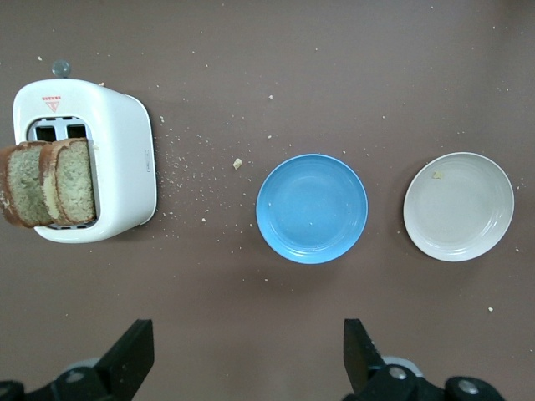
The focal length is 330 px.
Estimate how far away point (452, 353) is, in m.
0.634
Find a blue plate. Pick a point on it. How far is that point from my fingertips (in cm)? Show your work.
Where the fingertips would meet: pixel (250, 326), depth ≈ 16.4 cm
Blue plate: pixel (311, 202), depth ≈ 58.7 cm
Forward = object depth − fingertip depth = 58.7 − 16.4 = 42.3 cm
Right of the fingertips ≈ 8.4 cm
Down from the fingertips ≈ -6.5 cm
Straight-line distance = √(forward² + right² + down²) = √(42.3² + 8.4² + (-6.5)²) = 43.6 cm
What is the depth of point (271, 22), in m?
0.549
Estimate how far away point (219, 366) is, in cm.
64.3
